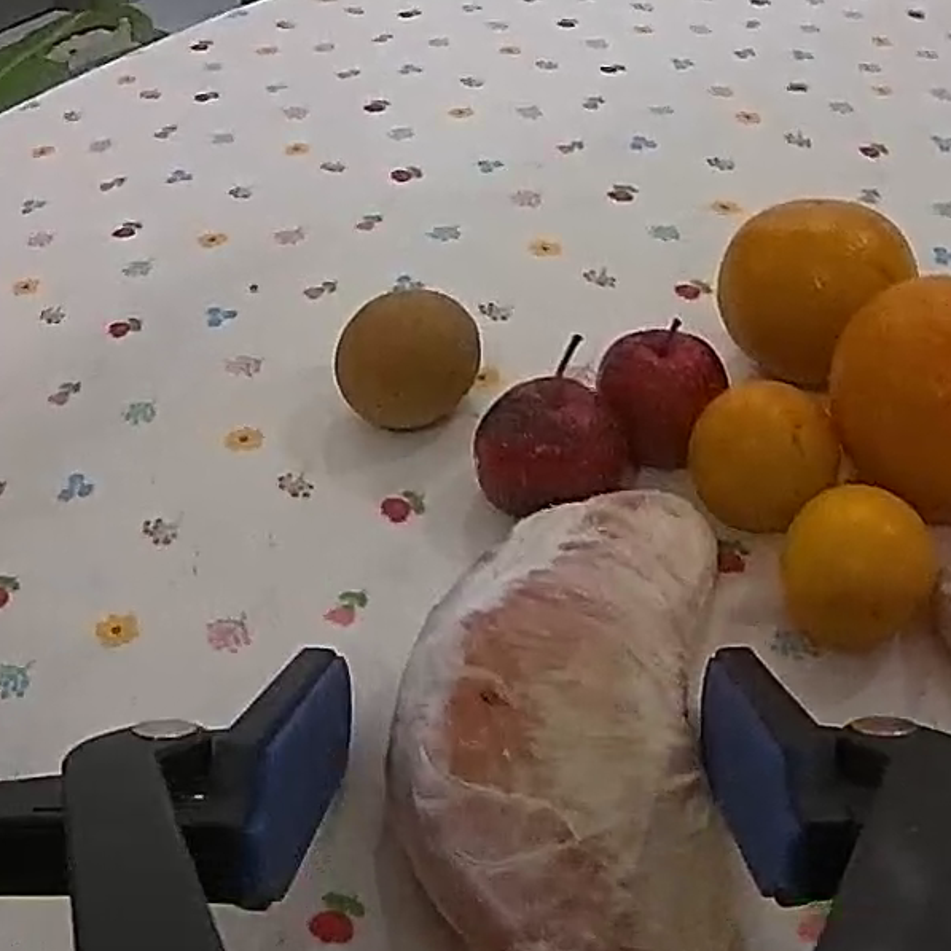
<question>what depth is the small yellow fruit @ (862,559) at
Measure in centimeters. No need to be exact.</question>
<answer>17 centimeters.</answer>
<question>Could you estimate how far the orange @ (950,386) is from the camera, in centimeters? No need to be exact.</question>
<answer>18 centimeters.</answer>
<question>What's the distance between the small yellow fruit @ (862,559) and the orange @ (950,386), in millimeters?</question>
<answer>33 millimeters.</answer>
